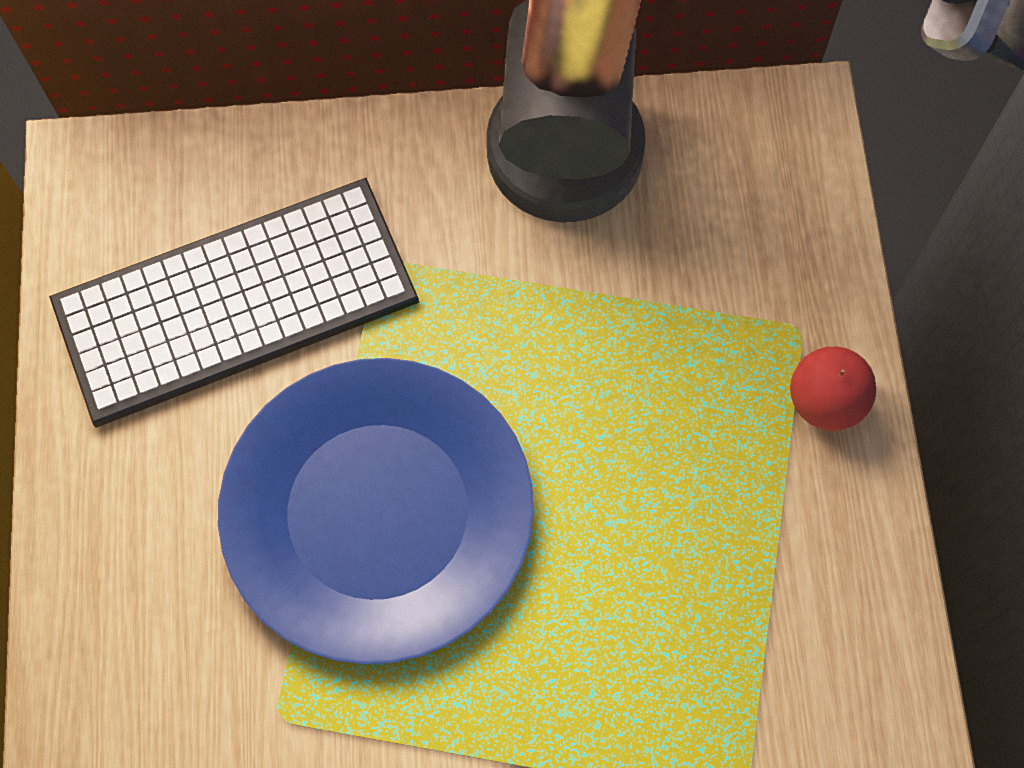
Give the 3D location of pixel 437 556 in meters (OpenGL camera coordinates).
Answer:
(-0.062, -0.144, -1.263)

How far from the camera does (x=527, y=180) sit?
135.1 cm

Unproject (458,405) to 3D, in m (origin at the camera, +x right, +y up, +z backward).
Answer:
(-0.046, -0.018, -1.296)

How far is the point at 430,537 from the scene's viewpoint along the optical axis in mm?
1269

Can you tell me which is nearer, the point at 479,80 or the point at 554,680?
the point at 554,680

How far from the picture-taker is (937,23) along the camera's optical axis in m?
1.085

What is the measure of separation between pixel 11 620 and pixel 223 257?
359 millimetres

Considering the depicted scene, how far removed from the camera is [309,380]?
1.301 metres

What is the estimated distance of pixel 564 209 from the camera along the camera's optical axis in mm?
1346

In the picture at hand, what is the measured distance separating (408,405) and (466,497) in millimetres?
95

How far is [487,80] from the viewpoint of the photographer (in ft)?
5.139

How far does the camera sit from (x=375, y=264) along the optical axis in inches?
52.79

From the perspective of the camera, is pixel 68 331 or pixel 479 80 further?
pixel 479 80

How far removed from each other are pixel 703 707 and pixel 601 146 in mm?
468

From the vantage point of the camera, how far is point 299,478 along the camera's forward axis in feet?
4.225

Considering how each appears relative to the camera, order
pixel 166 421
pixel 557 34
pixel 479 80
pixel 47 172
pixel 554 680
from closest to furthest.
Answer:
pixel 557 34
pixel 554 680
pixel 166 421
pixel 47 172
pixel 479 80

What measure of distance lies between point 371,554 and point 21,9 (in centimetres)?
60.2

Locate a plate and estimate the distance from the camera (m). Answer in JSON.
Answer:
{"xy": [375, 510], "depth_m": 1.277}
